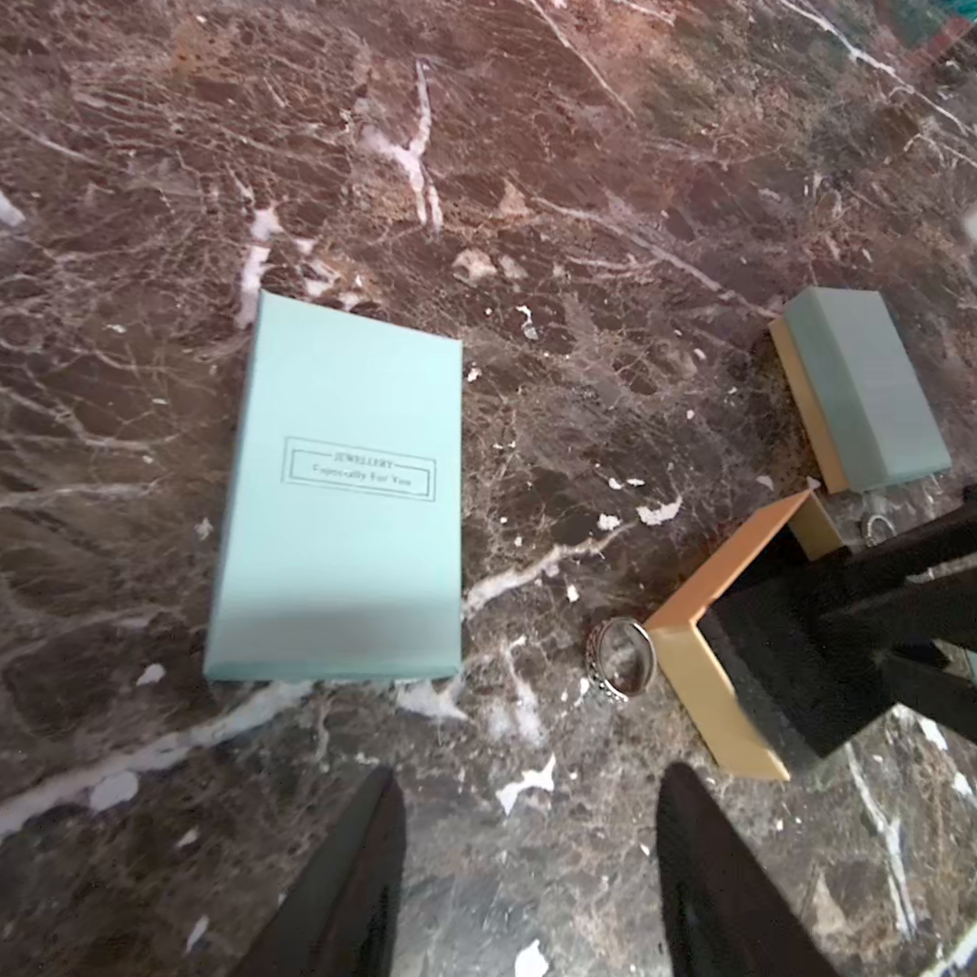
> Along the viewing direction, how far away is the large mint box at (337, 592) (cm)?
12.9 centimeters.
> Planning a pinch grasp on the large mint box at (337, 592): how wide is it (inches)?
2.0 inches.
